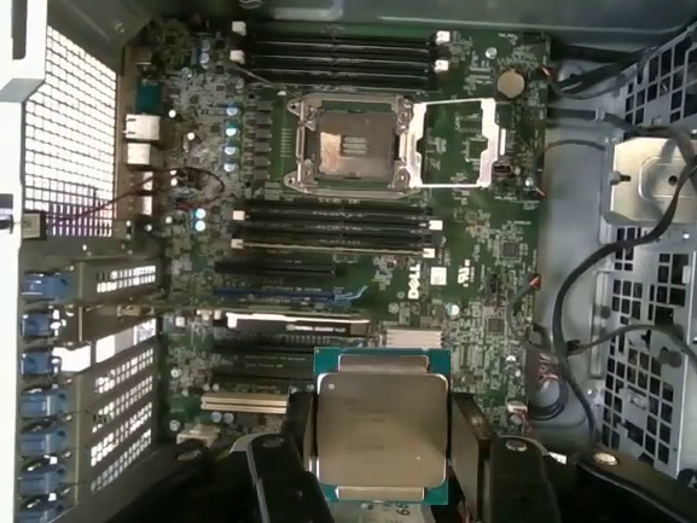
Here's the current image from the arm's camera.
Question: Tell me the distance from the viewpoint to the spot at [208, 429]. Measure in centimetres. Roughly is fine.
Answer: 37 cm

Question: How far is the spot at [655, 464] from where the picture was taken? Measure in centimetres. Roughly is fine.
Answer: 31 cm

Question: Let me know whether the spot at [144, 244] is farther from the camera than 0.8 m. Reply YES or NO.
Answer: NO

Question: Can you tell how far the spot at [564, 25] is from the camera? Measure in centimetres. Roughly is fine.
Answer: 35 cm

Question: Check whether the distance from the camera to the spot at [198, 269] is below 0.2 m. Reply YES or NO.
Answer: NO

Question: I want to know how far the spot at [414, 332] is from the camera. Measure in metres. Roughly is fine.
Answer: 0.36 m

